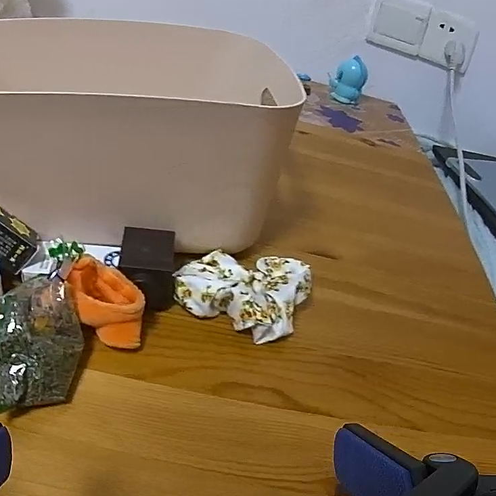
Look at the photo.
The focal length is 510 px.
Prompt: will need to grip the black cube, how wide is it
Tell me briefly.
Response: The real width of the black cube is roughly 0.032 m.

